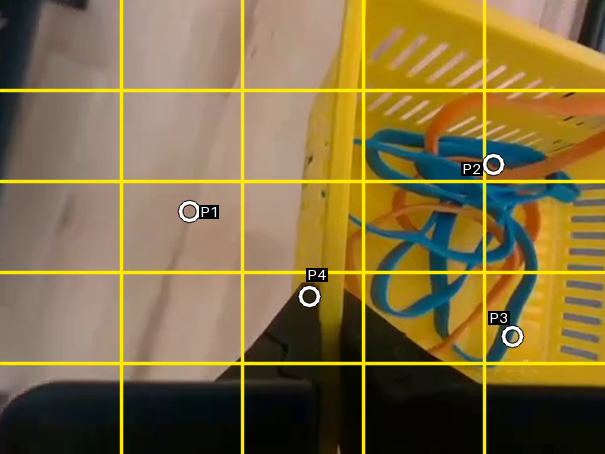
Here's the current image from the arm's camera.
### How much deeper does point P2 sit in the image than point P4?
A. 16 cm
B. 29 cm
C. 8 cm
C. 8 cm

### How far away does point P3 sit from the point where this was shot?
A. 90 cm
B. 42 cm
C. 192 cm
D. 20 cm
D. 20 cm

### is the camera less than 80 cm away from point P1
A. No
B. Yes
B. Yes

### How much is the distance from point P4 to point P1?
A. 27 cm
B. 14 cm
A. 27 cm

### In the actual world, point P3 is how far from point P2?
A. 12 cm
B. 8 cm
B. 8 cm

